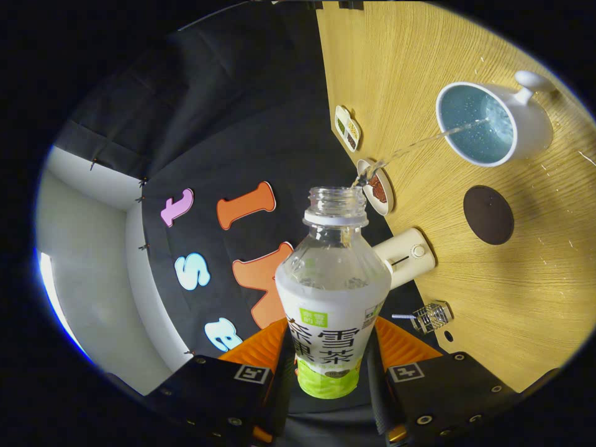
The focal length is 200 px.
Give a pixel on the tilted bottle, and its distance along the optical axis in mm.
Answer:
[331,292], 80 mm

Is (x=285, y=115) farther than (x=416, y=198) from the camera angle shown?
Yes

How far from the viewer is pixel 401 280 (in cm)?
38.4

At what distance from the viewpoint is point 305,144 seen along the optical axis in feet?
2.95

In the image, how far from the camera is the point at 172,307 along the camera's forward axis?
103.6cm

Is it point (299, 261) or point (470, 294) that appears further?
point (470, 294)

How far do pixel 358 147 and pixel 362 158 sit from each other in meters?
0.04

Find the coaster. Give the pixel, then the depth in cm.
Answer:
(488,215), 18.7 cm

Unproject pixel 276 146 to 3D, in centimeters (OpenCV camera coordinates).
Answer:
(-11.8, -43.9, 94.7)

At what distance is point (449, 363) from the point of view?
0.05 metres

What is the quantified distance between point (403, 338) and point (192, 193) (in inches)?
48.96

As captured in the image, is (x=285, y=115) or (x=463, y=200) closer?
(x=463, y=200)

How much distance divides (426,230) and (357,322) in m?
0.40

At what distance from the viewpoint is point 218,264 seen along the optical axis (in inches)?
36.07

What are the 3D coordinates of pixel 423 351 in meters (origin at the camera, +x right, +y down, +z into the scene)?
(0.062, 0.077, 0.071)

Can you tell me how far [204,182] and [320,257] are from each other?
1.15 metres

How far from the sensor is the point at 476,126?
5.01 inches

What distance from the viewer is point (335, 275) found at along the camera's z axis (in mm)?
84

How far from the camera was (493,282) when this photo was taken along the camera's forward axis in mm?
202

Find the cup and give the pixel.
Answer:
(490, 124)
